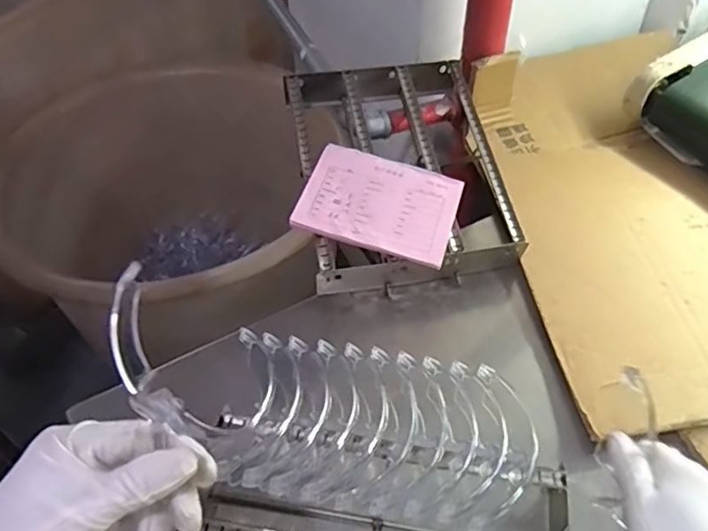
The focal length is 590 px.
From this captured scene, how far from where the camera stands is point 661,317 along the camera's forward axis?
2.099 feet

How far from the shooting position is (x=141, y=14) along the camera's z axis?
1.35 m

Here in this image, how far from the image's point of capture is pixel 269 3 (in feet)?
3.42

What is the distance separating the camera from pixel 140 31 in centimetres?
137.7

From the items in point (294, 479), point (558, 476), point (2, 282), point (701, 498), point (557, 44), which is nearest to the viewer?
point (701, 498)

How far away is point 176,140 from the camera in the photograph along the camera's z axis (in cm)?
137.5

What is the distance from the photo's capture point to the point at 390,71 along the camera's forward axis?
801mm

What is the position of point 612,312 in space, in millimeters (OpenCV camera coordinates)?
(293, 53, 646)

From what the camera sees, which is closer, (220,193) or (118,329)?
(118,329)

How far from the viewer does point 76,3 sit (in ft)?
3.90

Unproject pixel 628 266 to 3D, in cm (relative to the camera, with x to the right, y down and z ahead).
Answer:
(33.3, 0.2, 68.8)

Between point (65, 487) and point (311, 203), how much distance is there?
1.373 ft

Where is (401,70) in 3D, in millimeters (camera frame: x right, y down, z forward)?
(67, -270, 799)

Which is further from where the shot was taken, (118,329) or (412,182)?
(412,182)

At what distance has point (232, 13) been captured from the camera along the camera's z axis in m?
1.56

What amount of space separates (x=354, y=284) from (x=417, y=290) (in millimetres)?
79

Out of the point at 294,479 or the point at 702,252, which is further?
the point at 702,252

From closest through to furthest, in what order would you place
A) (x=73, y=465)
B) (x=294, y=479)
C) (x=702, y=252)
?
(x=73, y=465) → (x=294, y=479) → (x=702, y=252)

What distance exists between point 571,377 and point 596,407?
1.63 inches

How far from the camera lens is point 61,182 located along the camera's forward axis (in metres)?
1.28

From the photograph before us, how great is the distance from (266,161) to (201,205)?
19.8cm

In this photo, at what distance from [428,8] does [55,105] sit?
2.611ft

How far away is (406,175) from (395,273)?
0.396 feet
